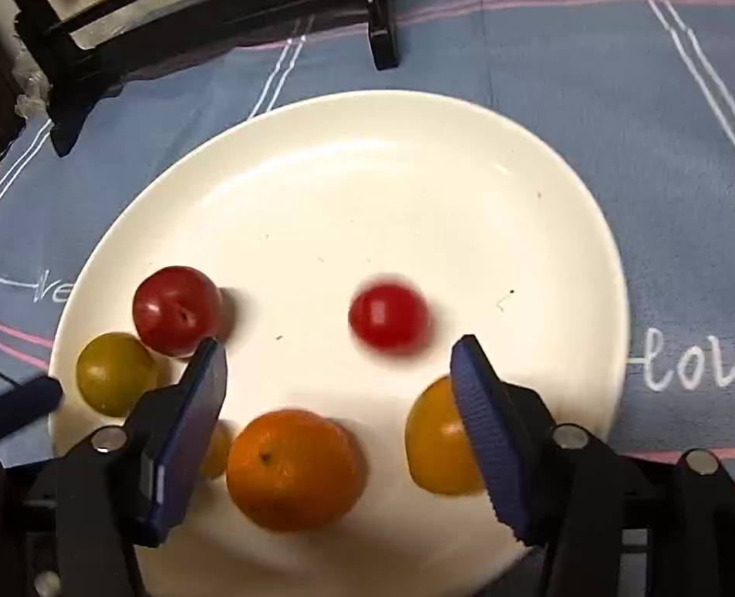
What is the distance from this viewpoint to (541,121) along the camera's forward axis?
9.25 inches

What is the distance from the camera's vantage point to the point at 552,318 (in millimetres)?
172

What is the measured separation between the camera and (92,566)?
0.050 meters

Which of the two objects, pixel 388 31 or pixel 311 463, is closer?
pixel 311 463

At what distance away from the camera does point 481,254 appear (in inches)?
7.95

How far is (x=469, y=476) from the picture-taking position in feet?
0.444

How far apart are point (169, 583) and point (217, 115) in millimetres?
315

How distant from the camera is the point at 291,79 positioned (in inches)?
13.28

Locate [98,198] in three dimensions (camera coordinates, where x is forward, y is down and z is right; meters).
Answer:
(0.307, -0.069, -0.201)

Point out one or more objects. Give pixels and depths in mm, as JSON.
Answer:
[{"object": "black stand", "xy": [244, 11], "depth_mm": 346}, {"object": "small red fruit", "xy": [388, 317], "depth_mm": 169}, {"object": "white plate", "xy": [502, 155], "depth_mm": 202}, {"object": "yellow-orange fruit", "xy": [440, 448], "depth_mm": 136}]

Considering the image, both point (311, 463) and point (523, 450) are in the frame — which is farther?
point (311, 463)

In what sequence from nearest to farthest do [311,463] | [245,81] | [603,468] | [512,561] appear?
[603,468]
[512,561]
[311,463]
[245,81]

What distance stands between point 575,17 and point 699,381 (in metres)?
0.261

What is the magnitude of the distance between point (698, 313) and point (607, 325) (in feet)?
0.182

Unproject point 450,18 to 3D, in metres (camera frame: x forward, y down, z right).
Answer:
(0.315, -0.212, 0.067)

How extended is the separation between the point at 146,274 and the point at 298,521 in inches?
6.46

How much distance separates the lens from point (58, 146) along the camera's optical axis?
38.5 centimetres

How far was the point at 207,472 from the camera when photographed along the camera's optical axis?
0.582ft
